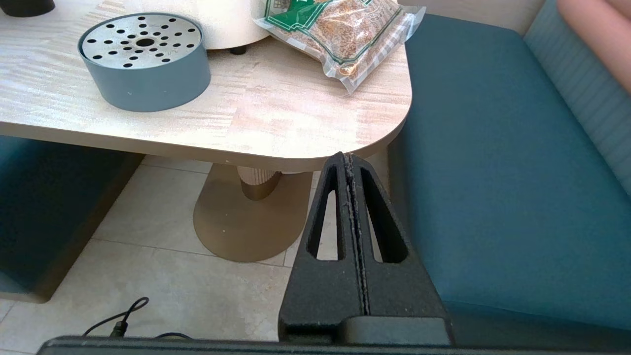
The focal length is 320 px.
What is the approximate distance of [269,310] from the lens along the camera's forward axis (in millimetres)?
900

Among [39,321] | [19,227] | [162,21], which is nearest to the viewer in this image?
[162,21]

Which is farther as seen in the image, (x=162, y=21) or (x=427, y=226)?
(x=427, y=226)

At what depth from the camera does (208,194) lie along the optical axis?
1127 millimetres

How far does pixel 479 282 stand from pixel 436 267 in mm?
78

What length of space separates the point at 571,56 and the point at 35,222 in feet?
5.442

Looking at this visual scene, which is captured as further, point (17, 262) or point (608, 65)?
point (608, 65)

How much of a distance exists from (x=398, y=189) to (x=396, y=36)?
44.6cm

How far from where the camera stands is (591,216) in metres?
0.673

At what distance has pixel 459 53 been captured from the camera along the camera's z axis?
1087 mm

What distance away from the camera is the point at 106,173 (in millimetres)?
1001

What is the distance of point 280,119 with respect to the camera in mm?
336

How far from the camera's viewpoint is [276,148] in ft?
1.011

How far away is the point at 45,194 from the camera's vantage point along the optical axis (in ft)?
2.536

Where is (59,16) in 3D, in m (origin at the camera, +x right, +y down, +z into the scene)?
(-0.363, -0.227, 0.446)

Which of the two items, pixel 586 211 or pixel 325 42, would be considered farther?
pixel 586 211

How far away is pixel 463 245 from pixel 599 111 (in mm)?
733

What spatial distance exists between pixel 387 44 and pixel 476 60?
821 millimetres

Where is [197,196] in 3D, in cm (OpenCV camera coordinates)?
(-42.3, 7.1, 113.0)

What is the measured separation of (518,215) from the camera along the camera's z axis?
0.661 metres

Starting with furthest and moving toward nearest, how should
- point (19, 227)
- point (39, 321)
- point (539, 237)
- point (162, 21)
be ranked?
point (39, 321), point (19, 227), point (539, 237), point (162, 21)

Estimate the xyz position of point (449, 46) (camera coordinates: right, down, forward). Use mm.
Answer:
(476, -461, 1115)

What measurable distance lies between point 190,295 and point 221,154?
0.762m
